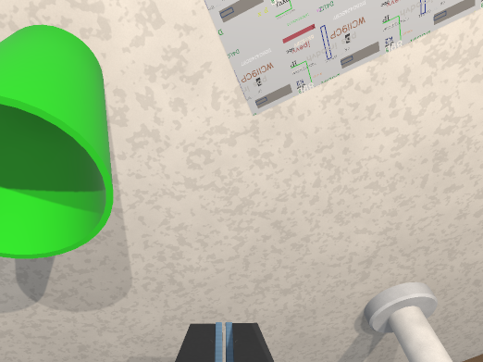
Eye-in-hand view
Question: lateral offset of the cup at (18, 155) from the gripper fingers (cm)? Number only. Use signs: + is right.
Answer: -11.6

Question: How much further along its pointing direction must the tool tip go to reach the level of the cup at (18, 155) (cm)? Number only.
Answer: 14.0

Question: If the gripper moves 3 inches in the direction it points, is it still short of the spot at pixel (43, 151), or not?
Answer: Yes.

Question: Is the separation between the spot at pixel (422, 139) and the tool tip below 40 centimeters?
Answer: Yes.

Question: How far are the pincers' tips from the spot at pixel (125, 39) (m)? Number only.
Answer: 0.202

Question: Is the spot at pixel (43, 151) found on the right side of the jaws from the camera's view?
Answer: No.

